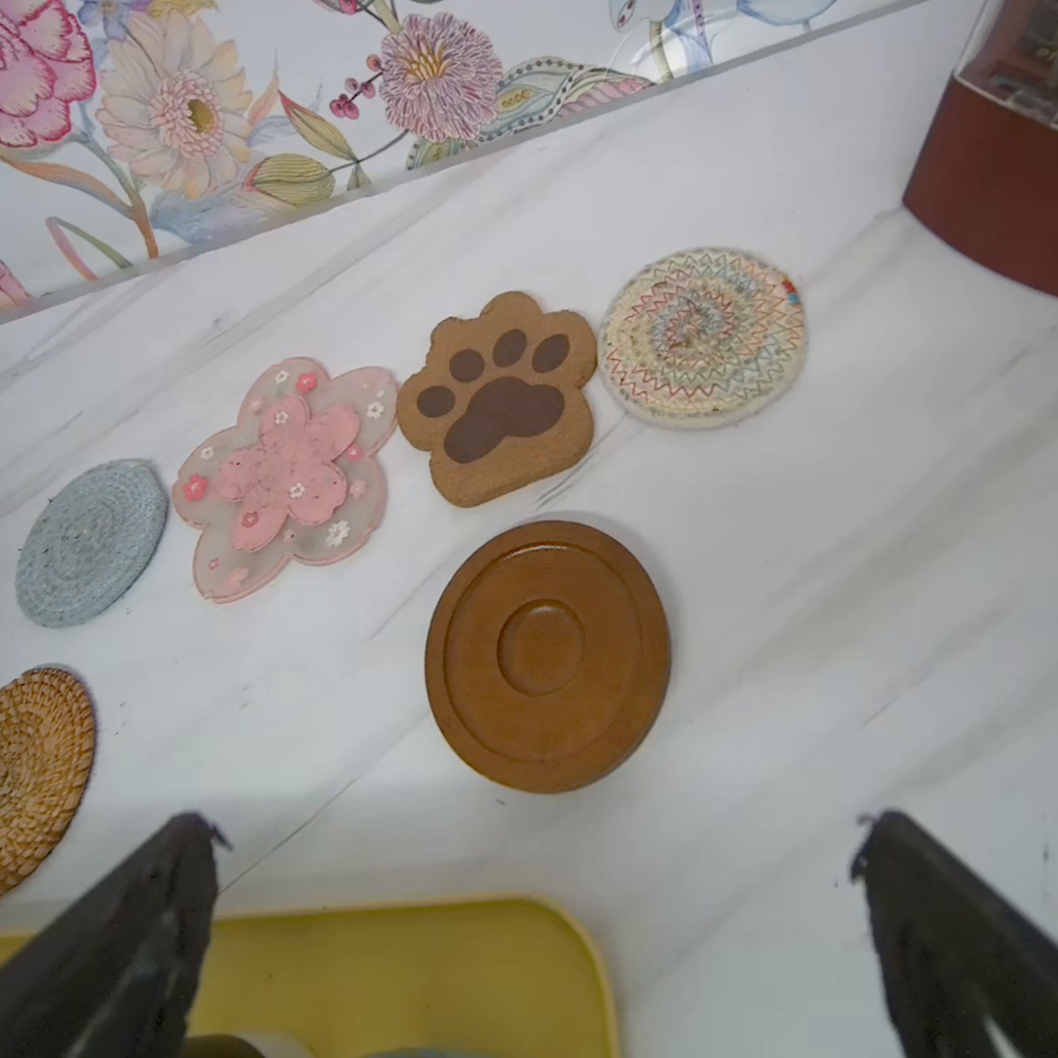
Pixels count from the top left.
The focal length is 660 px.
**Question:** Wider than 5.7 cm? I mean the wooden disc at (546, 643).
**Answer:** yep

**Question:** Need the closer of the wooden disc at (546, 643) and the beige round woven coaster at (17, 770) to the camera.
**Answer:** the wooden disc

